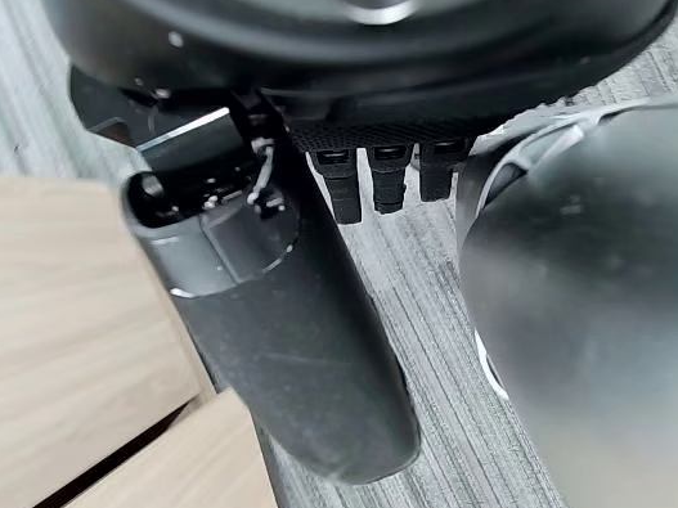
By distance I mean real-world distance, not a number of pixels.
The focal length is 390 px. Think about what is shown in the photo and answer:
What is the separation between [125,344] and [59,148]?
440mm

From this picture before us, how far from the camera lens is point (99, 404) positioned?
0.530m

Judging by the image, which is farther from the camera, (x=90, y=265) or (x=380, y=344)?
(x=90, y=265)

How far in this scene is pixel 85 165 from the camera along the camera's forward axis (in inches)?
29.43

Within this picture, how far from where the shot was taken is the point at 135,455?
51.3 centimetres

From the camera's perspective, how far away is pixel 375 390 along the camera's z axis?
76 millimetres

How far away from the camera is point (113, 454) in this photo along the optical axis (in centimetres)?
52.6

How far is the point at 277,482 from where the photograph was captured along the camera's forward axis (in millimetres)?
719

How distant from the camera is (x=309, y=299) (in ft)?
0.206

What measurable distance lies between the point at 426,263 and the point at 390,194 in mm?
455

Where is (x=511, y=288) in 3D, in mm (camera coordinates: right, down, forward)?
(41, 8, 92)

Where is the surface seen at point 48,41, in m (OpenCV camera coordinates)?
(-0.561, -0.410, 0.748)

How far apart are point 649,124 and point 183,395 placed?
719 mm

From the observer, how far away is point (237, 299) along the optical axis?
0.061 meters

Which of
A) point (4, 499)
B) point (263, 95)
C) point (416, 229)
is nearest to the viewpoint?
point (263, 95)

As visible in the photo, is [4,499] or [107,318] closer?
[4,499]

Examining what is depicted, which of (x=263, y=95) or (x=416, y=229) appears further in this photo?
(x=416, y=229)

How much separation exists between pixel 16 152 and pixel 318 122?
1.004m

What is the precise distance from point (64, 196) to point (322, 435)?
704 millimetres

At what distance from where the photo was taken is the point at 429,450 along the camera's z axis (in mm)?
630

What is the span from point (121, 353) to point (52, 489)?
188mm

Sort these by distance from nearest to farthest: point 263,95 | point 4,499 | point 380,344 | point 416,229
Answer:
point 263,95 < point 380,344 < point 4,499 < point 416,229

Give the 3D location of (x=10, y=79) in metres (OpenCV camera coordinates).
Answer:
(-0.665, -0.355, 0.786)
